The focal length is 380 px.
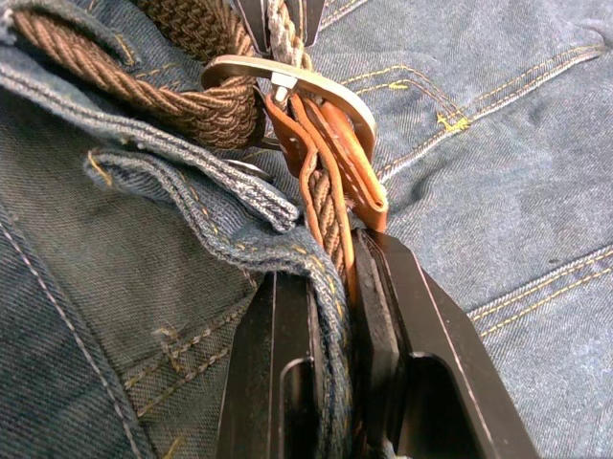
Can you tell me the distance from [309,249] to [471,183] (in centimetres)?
10.7

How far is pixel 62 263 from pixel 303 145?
0.070m

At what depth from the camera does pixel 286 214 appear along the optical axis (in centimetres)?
7.5

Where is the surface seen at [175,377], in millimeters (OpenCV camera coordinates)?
(-33, 38, 94)

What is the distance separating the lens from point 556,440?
130 millimetres

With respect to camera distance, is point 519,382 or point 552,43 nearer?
point 519,382

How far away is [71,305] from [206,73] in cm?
6.6

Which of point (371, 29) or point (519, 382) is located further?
point (371, 29)

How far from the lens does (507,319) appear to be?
138 millimetres

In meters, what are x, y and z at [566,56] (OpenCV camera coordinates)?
(0.135, -0.088, 0.194)

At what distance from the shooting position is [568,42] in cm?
19.9

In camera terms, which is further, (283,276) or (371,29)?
(371,29)

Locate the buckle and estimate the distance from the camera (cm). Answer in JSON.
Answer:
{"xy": [287, 81], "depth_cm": 7.9}

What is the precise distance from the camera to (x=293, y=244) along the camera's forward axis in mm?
70

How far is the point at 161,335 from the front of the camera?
0.315 ft

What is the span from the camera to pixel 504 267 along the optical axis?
0.146 meters

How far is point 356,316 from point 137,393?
0.200ft

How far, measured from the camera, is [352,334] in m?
0.065
